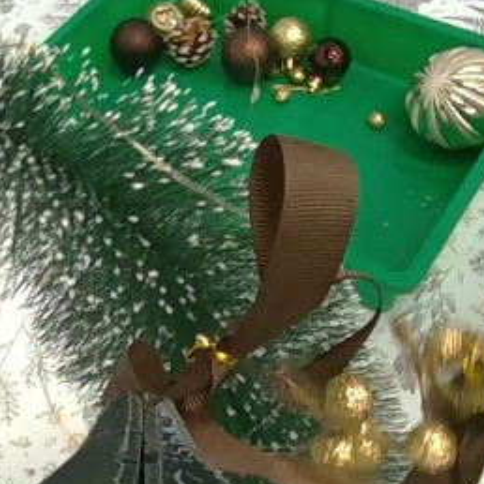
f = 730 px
[INFO] the tray at pixel (421, 186) distance from the gold ball at pixel (430, 445) (meters): 0.42
[INFO] the pinecone at pixel (192, 45) camera distance (meters): 0.65
[INFO] closest between the gold ball at pixel (430, 445) and the tray at pixel (421, 186): gold ball
